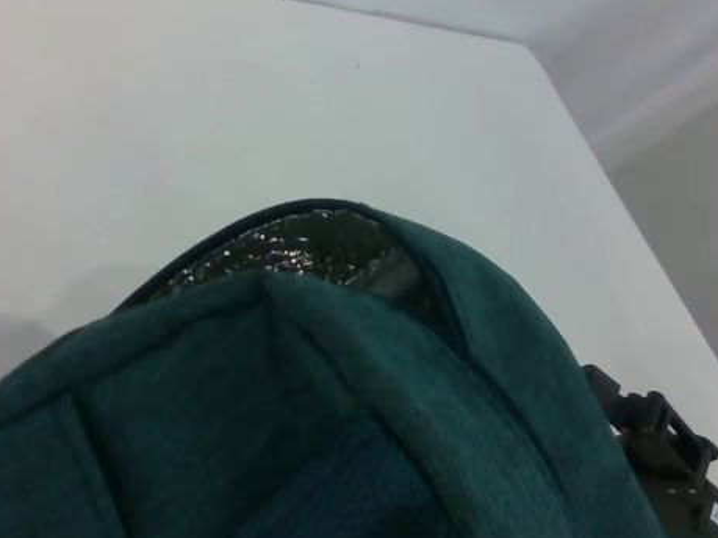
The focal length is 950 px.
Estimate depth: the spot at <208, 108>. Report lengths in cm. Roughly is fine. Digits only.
50
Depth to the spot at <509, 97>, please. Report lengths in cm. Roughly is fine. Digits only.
81
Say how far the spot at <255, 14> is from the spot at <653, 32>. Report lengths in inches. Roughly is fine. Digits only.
24
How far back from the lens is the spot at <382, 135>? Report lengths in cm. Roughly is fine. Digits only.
63
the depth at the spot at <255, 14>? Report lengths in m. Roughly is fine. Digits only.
0.58
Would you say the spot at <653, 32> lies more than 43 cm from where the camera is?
Yes.
